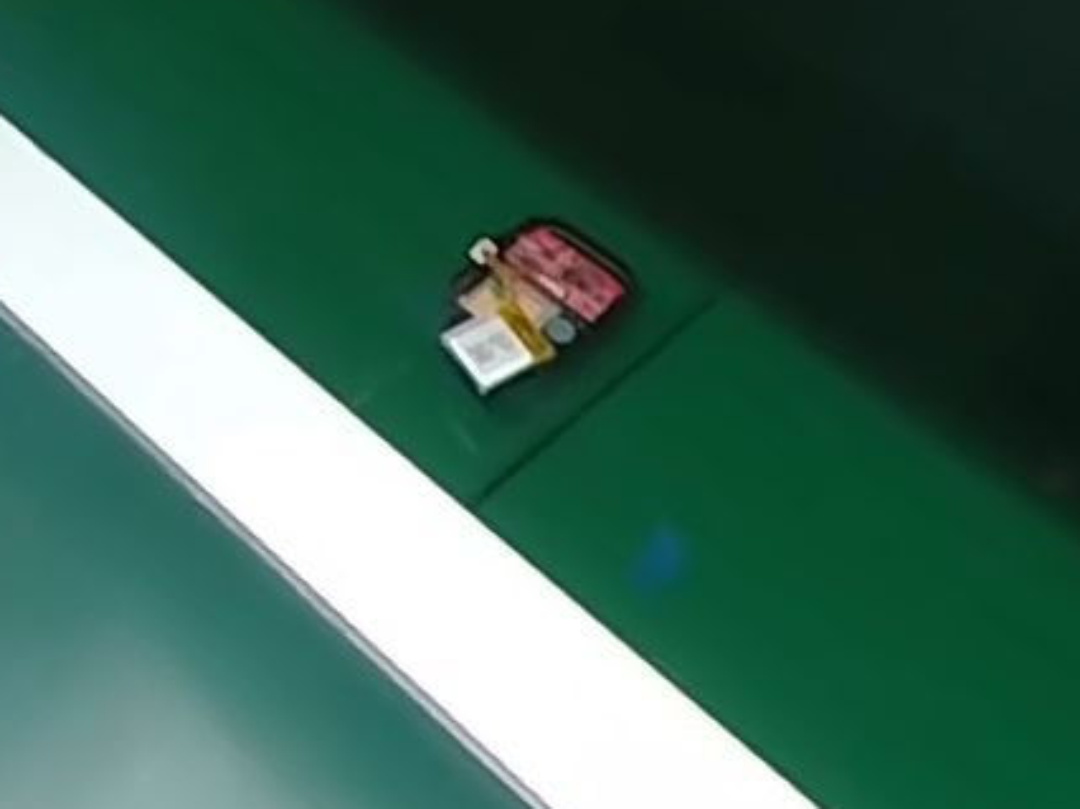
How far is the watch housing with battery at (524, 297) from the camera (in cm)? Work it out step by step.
Endpoints: (450, 360), (599, 247)
Physical span ≈ 4.7 cm
Apparent span = √((599 - 450)² + (360 - 247)²) = 187 px
Focal length ≈ 1610 px
Depth = focal length × physical span / apparent span = 1610 × 4.7 / 187 = 40.5 cm
